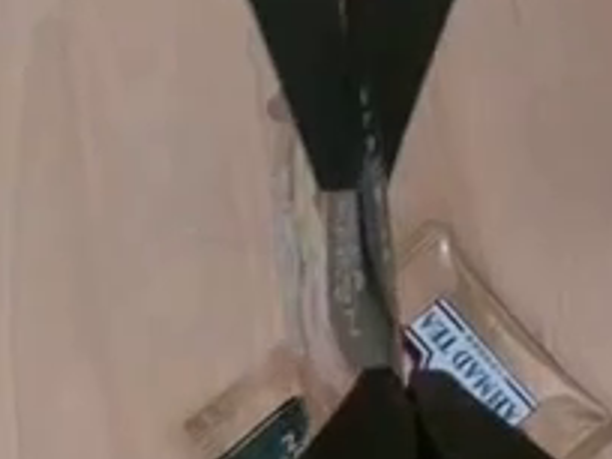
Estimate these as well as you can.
How far would I have to move to get from pixel [427, 361] to pixel [28, 301] in a straight line (cm)? A rough figure will do.
approximately 10 centimeters
How far is pixel [427, 361] from me, looking through this camera (cm)? A rough figure will do.
approximately 22 centimeters
how far away is pixel [40, 127] from the camera in this shot
Report lengths in cm. A rough figure will do.
approximately 25 centimeters
Depth reading at pixel [487, 172] (cm)? A rough figure will do.
approximately 24 centimeters
